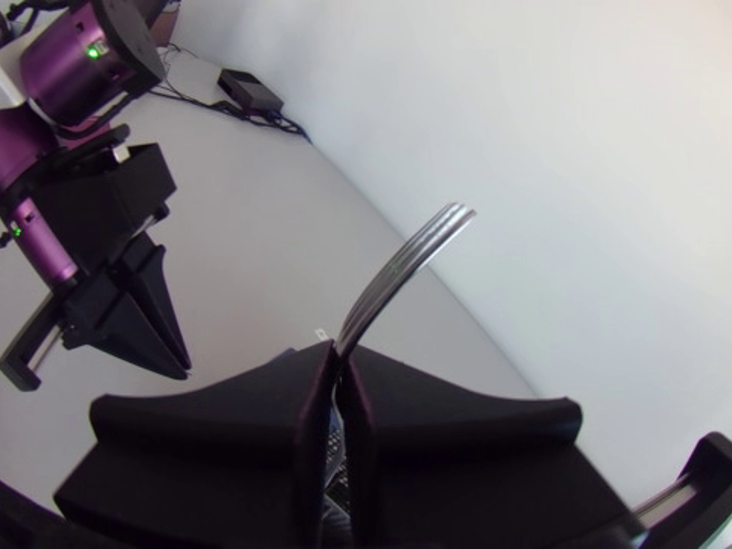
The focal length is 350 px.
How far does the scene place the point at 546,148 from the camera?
585mm

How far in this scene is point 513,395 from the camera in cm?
63.0

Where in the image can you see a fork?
(398, 255)

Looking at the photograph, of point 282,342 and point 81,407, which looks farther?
point 282,342

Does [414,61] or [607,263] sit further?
[414,61]

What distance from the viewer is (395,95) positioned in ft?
2.475

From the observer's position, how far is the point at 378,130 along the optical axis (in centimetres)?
80.5

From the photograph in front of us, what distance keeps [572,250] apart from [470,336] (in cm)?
27.3

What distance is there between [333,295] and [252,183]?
0.950ft

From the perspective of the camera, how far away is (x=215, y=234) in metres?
0.505

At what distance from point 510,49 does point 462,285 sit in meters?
0.533

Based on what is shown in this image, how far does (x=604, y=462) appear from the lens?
1.924 feet

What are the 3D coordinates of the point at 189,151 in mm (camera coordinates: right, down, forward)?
(-358, -250, 612)

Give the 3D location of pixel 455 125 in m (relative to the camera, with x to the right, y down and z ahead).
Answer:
(0.199, -0.320, 0.689)

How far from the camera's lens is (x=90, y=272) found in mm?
123

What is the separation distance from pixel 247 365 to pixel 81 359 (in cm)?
20.0

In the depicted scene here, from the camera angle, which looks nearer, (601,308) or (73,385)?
(73,385)

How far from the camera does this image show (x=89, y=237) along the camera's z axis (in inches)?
4.40
